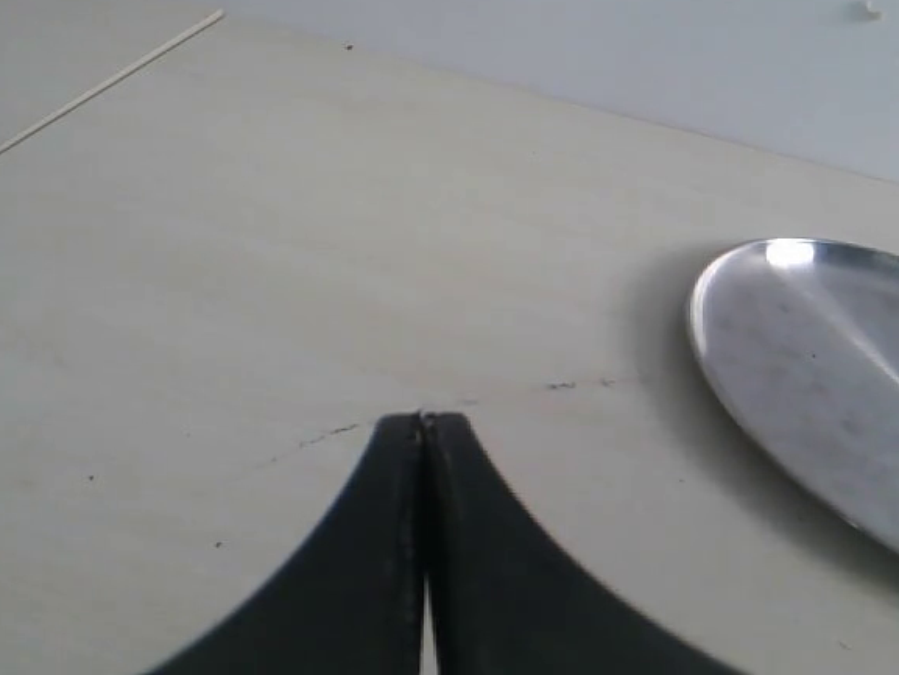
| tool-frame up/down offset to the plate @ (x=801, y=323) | 11.7 centimeters down |
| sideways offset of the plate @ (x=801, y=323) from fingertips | 22.4 centimeters to the right |
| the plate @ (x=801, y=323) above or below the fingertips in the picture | above |
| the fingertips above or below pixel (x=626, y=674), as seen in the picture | above |
